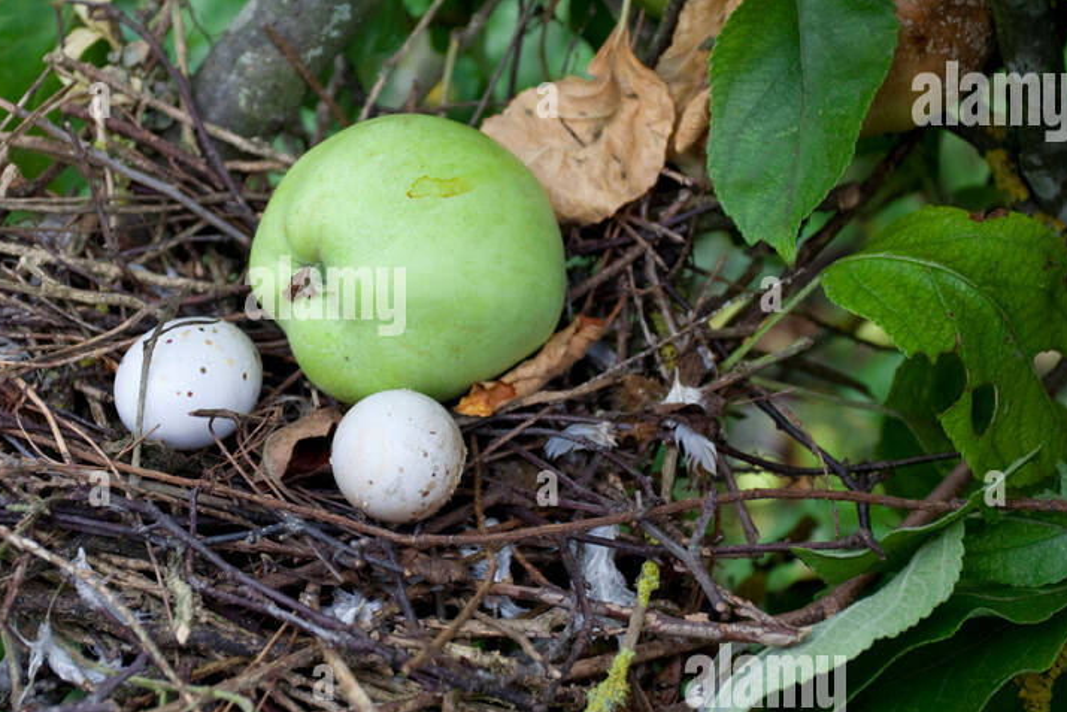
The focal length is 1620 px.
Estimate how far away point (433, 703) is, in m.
0.325
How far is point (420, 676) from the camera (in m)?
0.326
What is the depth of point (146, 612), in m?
0.334
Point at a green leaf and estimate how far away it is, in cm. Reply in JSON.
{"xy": [796, 78], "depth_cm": 34.3}
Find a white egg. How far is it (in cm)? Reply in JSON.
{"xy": [188, 381], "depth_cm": 36.3}
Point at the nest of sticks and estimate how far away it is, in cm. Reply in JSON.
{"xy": [164, 579], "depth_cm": 33.3}
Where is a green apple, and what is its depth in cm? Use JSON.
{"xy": [408, 258], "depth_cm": 36.0}
